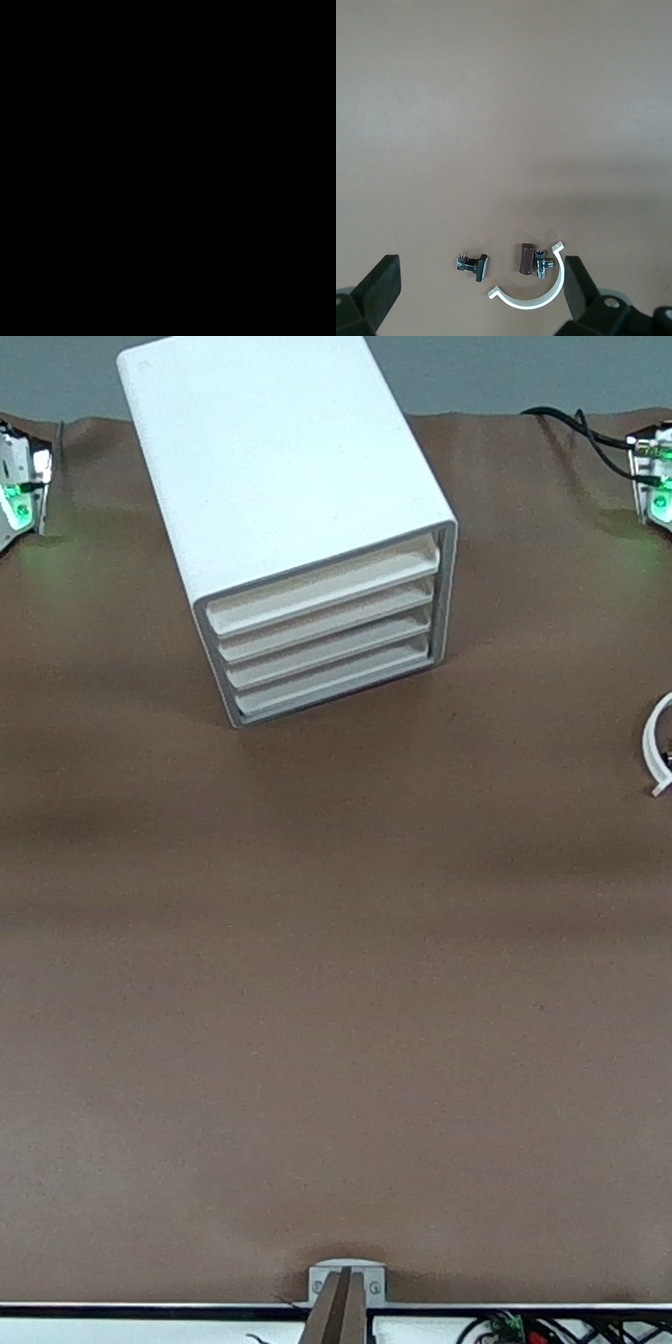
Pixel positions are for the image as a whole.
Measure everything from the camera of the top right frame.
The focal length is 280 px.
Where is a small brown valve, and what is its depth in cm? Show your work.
Location: (526, 257)
Edge pixels: (525, 274), (528, 244)
Apparent size = √((528 - 525)² + (274 - 244)²) = 30 px
True size ≈ 6.6 cm
Distance = focal length × true size / apparent size = 280 × 6.6 / 30 = 61.6 cm
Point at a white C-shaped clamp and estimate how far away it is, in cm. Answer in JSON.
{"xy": [532, 305], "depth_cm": 61.4}
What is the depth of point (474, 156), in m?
0.599
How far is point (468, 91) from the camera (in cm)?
58.4
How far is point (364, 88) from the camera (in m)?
0.582
